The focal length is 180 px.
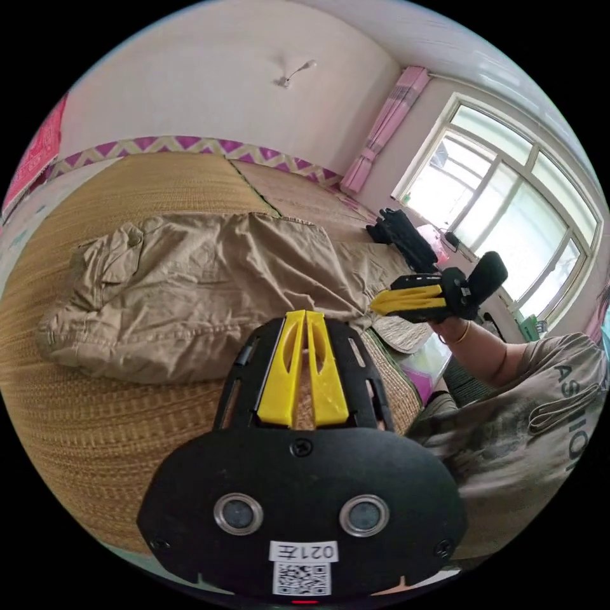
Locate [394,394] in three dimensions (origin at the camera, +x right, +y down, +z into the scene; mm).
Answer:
(223, 214, 396)

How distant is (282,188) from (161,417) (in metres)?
1.636

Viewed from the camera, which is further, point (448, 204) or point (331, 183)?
point (331, 183)

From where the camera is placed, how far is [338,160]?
2.519 meters

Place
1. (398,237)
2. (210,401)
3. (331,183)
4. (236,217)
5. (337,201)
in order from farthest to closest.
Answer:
(331,183)
(337,201)
(398,237)
(236,217)
(210,401)

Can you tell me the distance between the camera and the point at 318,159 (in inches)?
94.07

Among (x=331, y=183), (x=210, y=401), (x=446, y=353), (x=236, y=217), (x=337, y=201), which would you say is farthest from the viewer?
(x=331, y=183)

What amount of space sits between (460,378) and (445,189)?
2.744 meters

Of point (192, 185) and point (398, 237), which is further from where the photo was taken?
point (398, 237)

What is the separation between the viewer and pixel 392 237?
1.159 m

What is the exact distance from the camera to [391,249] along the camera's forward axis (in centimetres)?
113.9

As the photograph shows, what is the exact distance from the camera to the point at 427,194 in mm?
2050

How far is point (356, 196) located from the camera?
276.9 centimetres

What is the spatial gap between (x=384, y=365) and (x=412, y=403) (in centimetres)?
13.6

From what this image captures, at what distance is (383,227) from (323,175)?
236.4 centimetres

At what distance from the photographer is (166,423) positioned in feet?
0.615

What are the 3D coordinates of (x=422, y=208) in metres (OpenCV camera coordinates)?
(1.796, -1.602, 2.166)

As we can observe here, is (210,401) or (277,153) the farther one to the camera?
(277,153)

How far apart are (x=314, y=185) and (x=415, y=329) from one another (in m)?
2.406

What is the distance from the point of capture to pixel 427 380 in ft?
1.632

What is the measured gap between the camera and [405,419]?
0.360m

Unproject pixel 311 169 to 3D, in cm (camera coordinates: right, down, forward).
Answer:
(8.1, -243.3, 250.5)

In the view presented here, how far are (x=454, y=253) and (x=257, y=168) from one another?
8.942 ft
